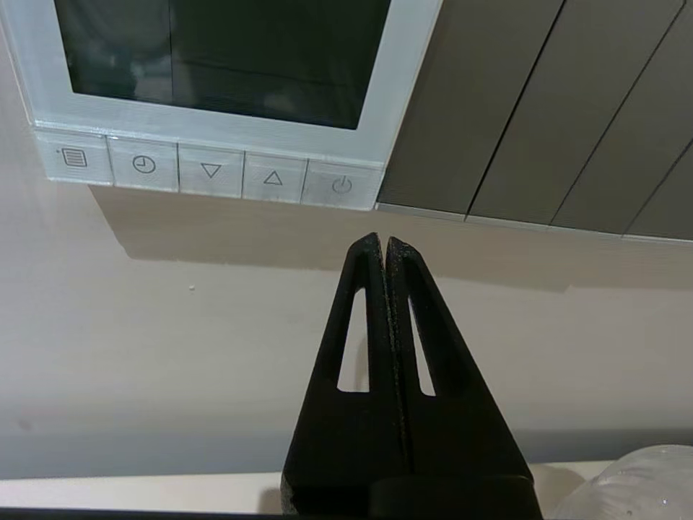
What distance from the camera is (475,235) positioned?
171mm

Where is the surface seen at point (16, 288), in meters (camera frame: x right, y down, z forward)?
(-0.118, 0.010, 0.166)

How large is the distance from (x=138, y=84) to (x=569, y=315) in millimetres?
198

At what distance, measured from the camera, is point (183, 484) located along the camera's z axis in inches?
9.14

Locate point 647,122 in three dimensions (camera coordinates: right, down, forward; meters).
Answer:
(0.082, -0.037, 0.127)

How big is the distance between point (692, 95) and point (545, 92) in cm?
4.2

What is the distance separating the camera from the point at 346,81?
108mm

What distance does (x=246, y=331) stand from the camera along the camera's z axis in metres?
0.198

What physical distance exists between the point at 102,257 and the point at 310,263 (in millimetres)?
71

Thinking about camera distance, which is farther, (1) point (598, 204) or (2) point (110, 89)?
(1) point (598, 204)

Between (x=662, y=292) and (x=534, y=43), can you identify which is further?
(x=662, y=292)

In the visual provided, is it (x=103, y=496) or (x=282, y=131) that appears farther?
(x=103, y=496)

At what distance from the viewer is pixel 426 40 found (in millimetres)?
102

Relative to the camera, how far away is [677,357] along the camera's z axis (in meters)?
0.256

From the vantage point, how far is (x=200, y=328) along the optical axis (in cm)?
19.3

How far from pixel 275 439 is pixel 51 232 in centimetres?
17.5

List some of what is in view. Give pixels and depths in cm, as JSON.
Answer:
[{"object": "power button", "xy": [341, 185], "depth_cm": 12.7}, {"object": "panel", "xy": [413, 72], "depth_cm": 10.8}]

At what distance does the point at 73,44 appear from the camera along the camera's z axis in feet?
0.313
